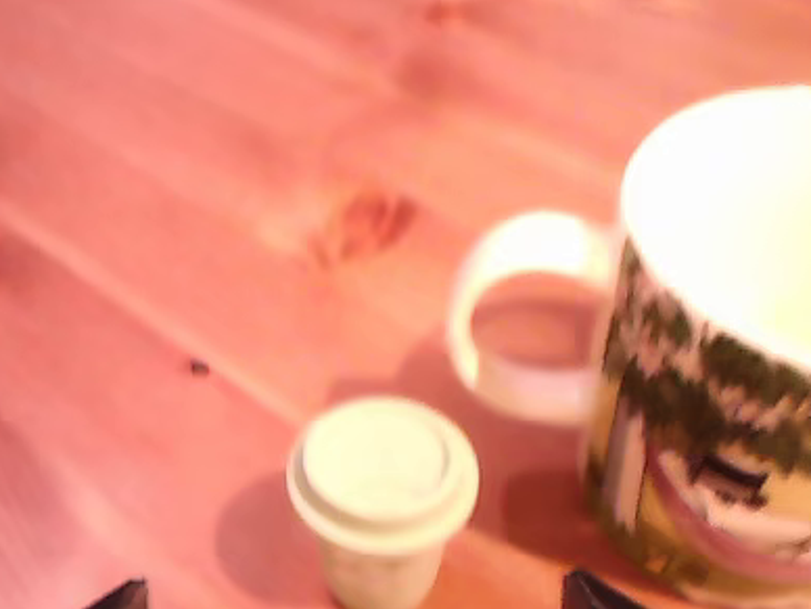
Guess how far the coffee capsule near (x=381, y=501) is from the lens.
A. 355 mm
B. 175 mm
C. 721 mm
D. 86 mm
B
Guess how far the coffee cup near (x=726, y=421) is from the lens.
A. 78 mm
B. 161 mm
B
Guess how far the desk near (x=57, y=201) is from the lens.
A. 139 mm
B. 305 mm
B
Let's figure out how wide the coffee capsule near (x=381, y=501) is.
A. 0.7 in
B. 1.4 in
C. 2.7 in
B
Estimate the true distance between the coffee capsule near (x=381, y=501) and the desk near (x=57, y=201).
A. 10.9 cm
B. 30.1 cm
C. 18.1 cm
C
